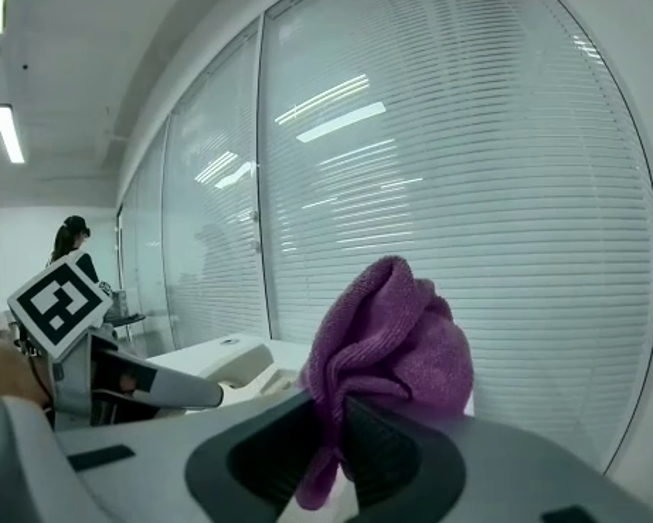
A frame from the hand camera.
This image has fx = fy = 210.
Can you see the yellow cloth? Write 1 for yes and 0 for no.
0

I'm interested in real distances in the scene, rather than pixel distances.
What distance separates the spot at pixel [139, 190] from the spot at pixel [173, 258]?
roughly 56.3 inches

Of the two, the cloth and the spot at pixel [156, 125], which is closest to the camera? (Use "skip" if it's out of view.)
the cloth

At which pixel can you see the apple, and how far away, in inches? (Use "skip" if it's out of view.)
skip

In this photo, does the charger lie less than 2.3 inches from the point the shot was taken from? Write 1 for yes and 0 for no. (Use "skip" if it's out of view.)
skip

